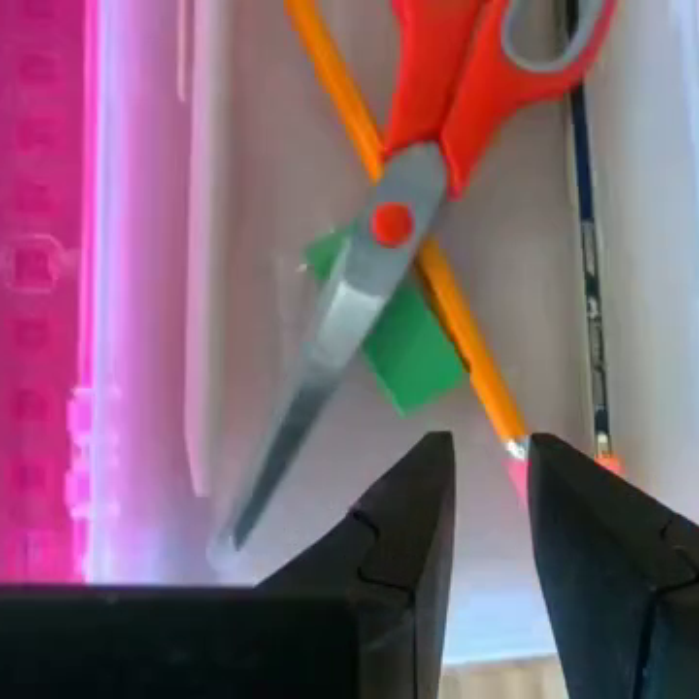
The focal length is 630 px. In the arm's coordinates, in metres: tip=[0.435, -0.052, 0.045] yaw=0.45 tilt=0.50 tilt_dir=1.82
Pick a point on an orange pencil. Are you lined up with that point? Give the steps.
Orange pencil: at (468, 360)
Where the gripper would land: (462, 460)
Error right in the picture ≈ -0.001 m
Error up in the picture ≈ 0.024 m
Picture right, in the arm's axes = (cos(yaw), sin(yaw)) = (cos(0.45), sin(0.45)) = (0.900, 0.435)
Picture up, in the arm's axes = (-sin(yaw), cos(yaw)) = (-0.435, 0.900)
Move = error right * picture right + error up * picture up = -0.001 * (0.900, 0.435) + 0.024 * (-0.435, 0.900) = (-0.011, 0.021) m
New position = tip + move = (0.435, -0.052) + (-0.011, 0.021) = (0.424, -0.031) m
Distance to move = sqrt((-0.011)^2 + 0.021^2) = 0.024 m
Lined up (within 0.02 m)? 0.024 >= 0.02, so no
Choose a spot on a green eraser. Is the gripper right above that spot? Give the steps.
Green eraser: at (402, 350)
Where the gripper would land: (462, 460)
Error right in the picture ≈ -0.016 m
Error up in the picture ≈ 0.026 m
Picture right, in the arm's axes = (cos(yaw), sin(yaw)) = (cos(0.45), sin(0.45)) = (0.900, 0.435)
Picture up, in the arm's axes = (-sin(yaw), cos(yaw)) = (-0.435, 0.900)
Move = error right * picture right + error up * picture up = -0.016 * (0.900, 0.435) + 0.026 * (-0.435, 0.900) = (-0.026, 0.016) m
New position = tip + move = (0.435, -0.052) + (-0.026, 0.016) = (0.409, -0.036) m
Distance to move = sqrt((-0.026)^2 + 0.016^2) = 0.031 m
Lined up (within 0.02 m)? 0.031 >= 0.02, so no
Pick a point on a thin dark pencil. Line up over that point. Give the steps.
Thin dark pencil: at (589, 255)
Where the gripper would land: (462, 460)
Error right in the picture ≈ 0.034 m
Error up in the picture ≈ 0.054 m
Picture right, in the arm's axes = (cos(yaw), sin(yaw)) = (cos(0.45), sin(0.45)) = (0.900, 0.435)
Picture up, in the arm's axes = (-sin(yaw), cos(yaw)) = (-0.435, 0.900)
Move = error right * picture right + error up * picture up = 0.034 * (0.900, 0.435) + 0.054 * (-0.435, 0.900) = (0.007, 0.063) m
New position = tip + move = (0.435, -0.052) + (0.007, 0.063) = (0.442, 0.011) m
Distance to move = sqrt(0.007^2 + 0.063^2) = 0.063 m
Lined up already (within 0.02 m)? 0.063 >= 0.02, so no
